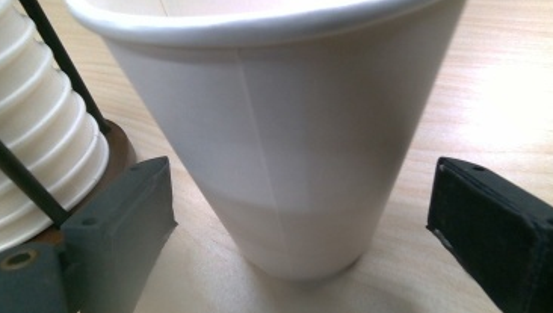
How far back from the lens is the spot at pixel <523, 204>?

0.069 meters

distance from camera to the spot at pixel <544, 24>?

0.239 meters

Report the depth value at the spot at pixel <95, 53>.

0.294 meters

